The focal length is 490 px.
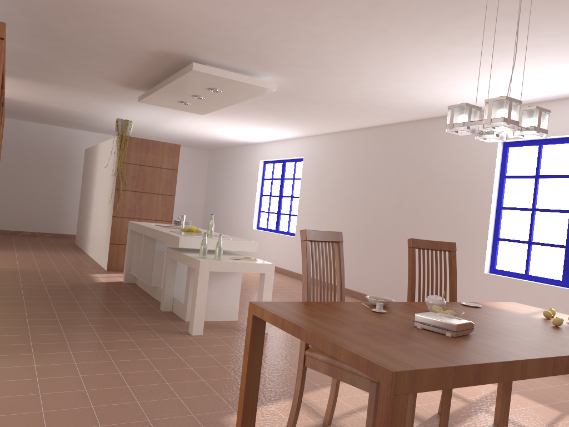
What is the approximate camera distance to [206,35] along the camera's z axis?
13.2 ft

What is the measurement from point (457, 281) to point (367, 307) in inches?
146

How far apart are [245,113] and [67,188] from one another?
237 inches

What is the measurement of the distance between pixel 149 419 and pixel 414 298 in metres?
1.60

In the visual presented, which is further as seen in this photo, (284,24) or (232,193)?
(232,193)

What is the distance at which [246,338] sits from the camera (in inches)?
82.6

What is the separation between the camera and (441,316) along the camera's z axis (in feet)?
6.45

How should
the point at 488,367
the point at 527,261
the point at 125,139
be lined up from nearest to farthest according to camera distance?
the point at 488,367 → the point at 527,261 → the point at 125,139

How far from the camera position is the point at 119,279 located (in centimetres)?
661

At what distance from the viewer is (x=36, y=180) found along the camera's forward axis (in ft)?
35.8

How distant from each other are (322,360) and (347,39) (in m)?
2.51

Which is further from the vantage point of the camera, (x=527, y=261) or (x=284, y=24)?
(x=527, y=261)

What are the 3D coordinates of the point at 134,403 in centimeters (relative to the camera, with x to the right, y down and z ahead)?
(-83, 105, 272)

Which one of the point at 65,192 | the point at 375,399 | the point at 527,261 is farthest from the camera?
the point at 65,192

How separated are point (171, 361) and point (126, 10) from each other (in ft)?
8.48

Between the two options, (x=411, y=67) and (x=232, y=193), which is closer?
(x=411, y=67)

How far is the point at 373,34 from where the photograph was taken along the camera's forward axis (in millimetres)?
3615

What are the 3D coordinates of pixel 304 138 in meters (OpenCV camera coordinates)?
(0.36, -1.34, 8.79)

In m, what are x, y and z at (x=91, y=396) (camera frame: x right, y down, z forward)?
(-1.08, 1.02, 2.75)

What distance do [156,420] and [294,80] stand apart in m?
3.61

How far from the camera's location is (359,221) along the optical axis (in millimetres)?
7244

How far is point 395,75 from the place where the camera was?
15.0ft

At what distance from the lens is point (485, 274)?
17.4 ft
